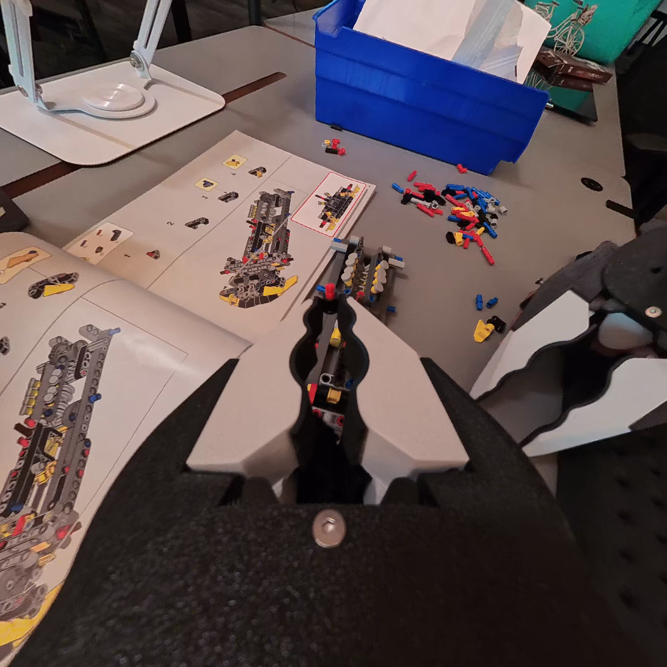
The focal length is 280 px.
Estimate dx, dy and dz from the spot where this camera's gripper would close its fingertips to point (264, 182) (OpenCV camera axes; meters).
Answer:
(-0.078, -0.155, 0.160)

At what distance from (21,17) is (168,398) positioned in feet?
1.09

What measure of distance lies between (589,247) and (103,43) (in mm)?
2941

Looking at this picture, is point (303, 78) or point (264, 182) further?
point (303, 78)

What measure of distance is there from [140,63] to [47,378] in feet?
1.42

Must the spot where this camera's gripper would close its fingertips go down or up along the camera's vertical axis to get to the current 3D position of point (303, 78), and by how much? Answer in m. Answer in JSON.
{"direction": "up", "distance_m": 0.413}

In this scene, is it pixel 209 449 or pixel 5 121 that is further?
pixel 5 121

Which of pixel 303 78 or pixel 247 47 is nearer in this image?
pixel 303 78

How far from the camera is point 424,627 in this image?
39 mm

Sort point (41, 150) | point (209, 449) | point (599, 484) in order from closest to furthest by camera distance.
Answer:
point (209, 449), point (599, 484), point (41, 150)

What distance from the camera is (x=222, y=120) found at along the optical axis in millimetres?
368

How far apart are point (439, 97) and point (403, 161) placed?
0.07m

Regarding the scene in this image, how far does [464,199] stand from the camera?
36.5 cm

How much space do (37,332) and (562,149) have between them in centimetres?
74.4

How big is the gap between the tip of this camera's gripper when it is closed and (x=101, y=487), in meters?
0.16

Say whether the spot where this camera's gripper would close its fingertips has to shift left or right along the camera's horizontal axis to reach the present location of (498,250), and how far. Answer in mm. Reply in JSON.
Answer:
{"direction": "right", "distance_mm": 190}

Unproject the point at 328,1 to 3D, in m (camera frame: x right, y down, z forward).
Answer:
(-0.059, -3.622, 3.050)

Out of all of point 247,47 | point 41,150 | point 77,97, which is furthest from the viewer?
point 247,47

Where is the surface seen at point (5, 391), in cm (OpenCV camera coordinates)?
(-18.4, 3.3, 15.7)

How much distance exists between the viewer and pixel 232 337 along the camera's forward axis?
0.19m

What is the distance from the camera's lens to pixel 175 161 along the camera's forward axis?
31.0 cm

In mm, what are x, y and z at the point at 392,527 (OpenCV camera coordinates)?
(11, 35, 50)

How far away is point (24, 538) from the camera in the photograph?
14.0 centimetres

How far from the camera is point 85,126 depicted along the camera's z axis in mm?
309

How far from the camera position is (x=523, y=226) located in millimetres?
354

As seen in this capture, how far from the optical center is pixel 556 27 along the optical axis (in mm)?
786

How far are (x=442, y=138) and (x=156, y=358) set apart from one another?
432mm
